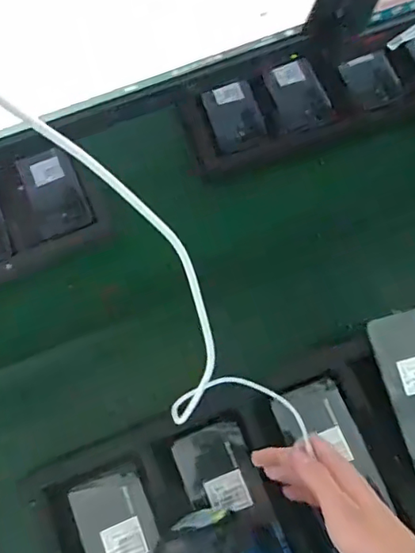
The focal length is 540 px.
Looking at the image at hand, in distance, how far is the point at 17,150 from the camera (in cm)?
76.1

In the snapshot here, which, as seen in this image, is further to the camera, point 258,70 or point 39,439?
point 258,70

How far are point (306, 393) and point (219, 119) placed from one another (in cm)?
42.9

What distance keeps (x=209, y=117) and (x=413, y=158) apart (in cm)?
31.8

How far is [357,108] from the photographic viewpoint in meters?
0.819

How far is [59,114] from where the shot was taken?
0.294 m

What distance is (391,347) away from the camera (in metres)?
0.615

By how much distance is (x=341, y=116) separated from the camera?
0.821 meters

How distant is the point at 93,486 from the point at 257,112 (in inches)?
22.35

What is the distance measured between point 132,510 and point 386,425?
28.3cm

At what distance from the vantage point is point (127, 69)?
0.344m

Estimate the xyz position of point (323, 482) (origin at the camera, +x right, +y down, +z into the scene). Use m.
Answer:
(0.094, 0.168, 0.478)

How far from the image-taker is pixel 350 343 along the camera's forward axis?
2.033 feet

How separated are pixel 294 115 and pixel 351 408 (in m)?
0.444

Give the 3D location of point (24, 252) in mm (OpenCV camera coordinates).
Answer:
(-249, -35, 713)

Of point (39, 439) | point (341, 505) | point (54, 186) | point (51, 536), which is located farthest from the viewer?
point (54, 186)

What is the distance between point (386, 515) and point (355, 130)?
553mm

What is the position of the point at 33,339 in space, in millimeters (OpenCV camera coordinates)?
(-228, 80, 697)

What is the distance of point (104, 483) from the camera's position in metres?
0.588

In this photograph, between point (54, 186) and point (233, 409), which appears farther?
point (54, 186)

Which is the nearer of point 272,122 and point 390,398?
point 390,398

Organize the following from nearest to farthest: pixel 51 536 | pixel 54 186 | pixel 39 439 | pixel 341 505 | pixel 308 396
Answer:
pixel 341 505
pixel 51 536
pixel 308 396
pixel 39 439
pixel 54 186

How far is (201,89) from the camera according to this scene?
79.1 cm
